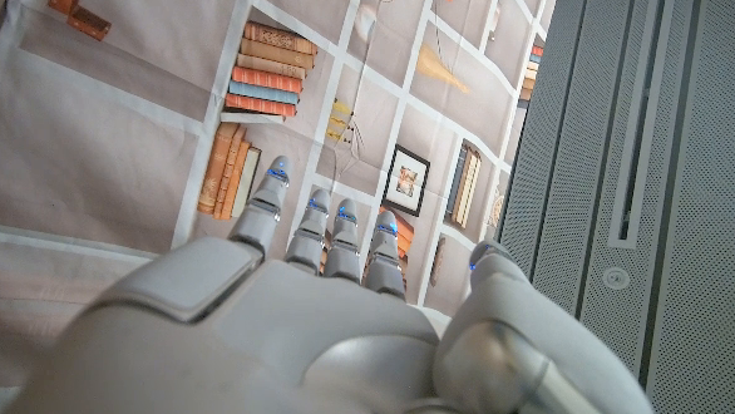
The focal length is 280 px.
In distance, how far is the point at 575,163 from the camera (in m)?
1.286

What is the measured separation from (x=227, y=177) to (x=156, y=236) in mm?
118

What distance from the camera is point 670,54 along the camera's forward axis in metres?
1.123

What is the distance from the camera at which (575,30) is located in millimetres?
1499

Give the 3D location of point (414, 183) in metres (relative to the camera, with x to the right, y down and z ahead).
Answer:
(0.096, -0.044, 0.578)

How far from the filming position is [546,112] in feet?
4.890

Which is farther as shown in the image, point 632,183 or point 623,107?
point 623,107

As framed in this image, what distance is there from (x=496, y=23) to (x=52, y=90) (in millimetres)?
785

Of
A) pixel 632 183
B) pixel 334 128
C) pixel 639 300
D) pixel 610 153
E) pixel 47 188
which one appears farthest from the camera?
pixel 610 153

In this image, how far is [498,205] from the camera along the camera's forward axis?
0.709 metres

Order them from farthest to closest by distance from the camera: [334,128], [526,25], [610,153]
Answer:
[610,153]
[526,25]
[334,128]

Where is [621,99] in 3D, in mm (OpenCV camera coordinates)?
(1068, -417, 1217)

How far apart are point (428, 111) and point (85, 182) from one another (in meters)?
0.554

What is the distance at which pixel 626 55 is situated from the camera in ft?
4.116

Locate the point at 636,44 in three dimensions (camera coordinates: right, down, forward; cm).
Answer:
(114.0, -63.6, 123.3)

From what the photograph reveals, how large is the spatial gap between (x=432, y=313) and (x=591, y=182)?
1035 millimetres

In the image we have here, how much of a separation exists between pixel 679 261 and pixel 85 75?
1508 mm

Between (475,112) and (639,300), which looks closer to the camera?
(475,112)

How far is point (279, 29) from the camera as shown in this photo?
1.424 feet

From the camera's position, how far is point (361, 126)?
20.16 inches

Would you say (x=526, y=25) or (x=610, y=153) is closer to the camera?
(x=526, y=25)

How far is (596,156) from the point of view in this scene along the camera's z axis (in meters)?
1.225

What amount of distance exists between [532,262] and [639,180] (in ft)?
1.564
